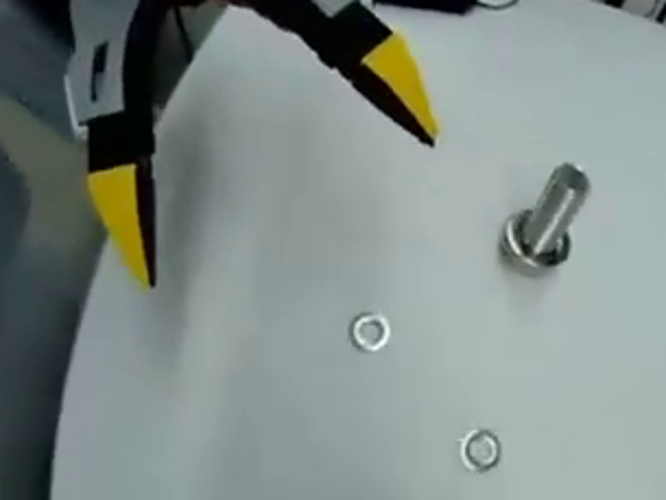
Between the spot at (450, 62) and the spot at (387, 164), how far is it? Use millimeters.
Around 125 mm
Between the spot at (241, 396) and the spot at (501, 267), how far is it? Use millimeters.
Around 146 mm
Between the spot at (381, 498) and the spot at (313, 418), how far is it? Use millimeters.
Around 47 mm
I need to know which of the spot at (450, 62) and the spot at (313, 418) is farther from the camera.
The spot at (450, 62)
